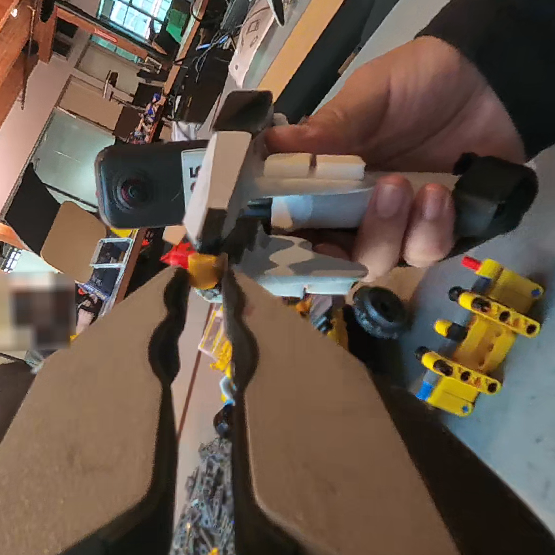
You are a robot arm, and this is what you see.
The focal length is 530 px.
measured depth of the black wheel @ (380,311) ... 33.2 centimetres
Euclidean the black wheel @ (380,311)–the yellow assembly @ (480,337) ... 7.7 centimetres
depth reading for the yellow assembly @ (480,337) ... 26.3 centimetres
